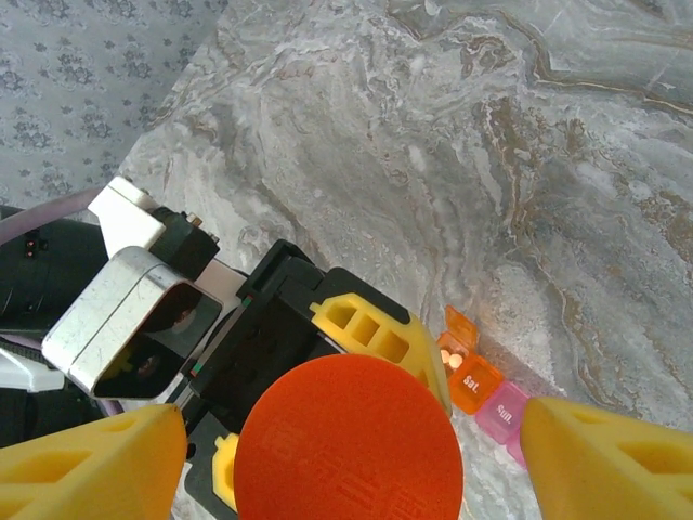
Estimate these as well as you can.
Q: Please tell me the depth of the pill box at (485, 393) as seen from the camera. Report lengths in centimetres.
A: Roughly 31.1 centimetres
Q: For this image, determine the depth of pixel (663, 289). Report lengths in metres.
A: Roughly 0.296 metres
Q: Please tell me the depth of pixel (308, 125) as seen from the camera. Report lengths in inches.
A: Roughly 19.5 inches
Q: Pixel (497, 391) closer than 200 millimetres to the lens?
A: No
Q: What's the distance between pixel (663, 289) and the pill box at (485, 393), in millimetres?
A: Roughly 145 millimetres
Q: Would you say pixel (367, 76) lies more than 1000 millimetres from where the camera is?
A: No
